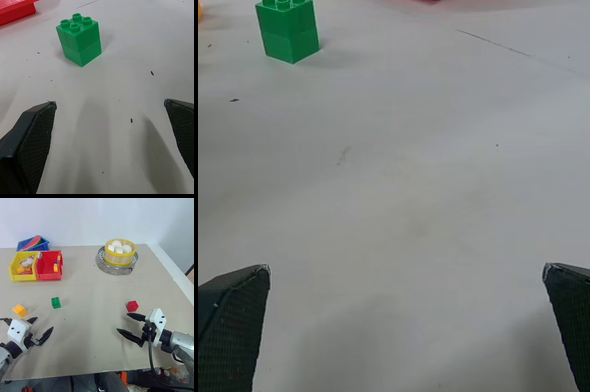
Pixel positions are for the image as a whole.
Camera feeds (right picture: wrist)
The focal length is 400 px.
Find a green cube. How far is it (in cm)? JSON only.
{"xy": [289, 25], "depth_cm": 28.8}
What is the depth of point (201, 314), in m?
0.068
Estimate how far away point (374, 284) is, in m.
0.154
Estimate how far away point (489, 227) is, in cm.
17.5
